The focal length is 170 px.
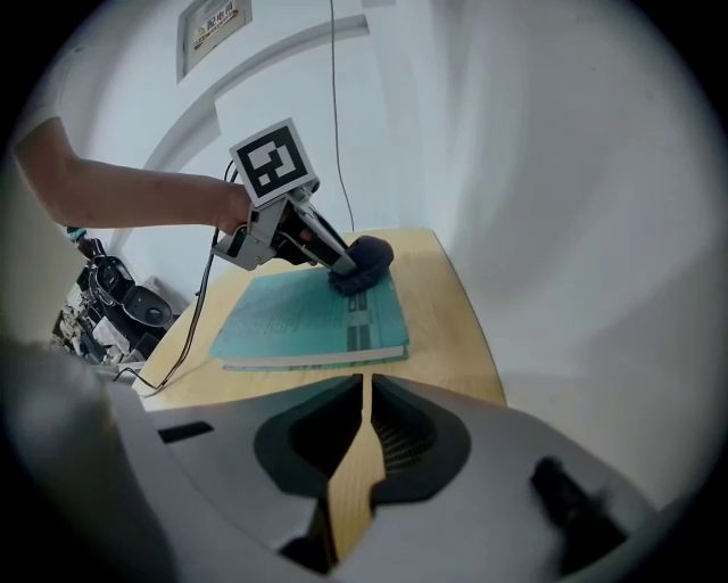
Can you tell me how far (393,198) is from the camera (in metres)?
0.597

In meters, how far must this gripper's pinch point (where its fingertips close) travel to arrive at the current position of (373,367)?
0.087

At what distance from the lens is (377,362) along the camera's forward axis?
0.189 meters

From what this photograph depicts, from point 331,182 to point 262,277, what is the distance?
0.481m

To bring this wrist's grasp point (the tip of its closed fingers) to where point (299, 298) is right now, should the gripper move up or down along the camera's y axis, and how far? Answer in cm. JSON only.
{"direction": "up", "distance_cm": 4.0}

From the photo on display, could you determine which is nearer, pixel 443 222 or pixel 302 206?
pixel 302 206

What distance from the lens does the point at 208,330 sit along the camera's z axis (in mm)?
256

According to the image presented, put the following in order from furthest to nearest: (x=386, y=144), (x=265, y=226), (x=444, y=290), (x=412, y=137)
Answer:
(x=386, y=144) > (x=412, y=137) > (x=444, y=290) > (x=265, y=226)

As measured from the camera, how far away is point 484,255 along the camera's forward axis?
19.6 centimetres

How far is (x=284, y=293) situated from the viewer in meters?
0.255

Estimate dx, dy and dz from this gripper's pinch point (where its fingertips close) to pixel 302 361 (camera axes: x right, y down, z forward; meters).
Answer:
(-0.064, 0.028, 0.072)

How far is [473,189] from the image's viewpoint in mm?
198

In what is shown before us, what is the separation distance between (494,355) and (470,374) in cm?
3.8

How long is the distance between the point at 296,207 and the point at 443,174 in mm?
336

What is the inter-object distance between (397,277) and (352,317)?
0.146 m

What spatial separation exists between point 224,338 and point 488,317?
13.69 inches

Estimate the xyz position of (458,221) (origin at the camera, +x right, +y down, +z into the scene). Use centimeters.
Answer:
(16.5, -12.1, 27.1)

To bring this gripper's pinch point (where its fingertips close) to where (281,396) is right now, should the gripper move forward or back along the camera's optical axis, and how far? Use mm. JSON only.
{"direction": "back", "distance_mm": 42}

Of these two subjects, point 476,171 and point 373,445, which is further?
point 476,171

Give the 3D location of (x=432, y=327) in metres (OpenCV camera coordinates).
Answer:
(0.090, 0.050, 0.218)

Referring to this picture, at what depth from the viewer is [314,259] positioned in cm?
19.9

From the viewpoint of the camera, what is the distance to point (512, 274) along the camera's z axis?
0.139 metres

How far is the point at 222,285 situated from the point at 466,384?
1.792 feet

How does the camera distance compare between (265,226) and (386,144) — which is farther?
(386,144)

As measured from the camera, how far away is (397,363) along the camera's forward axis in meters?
0.186

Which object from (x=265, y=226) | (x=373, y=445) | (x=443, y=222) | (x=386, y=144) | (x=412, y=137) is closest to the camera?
(x=373, y=445)

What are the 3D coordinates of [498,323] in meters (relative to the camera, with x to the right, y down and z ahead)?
(0.149, 0.038, 0.163)
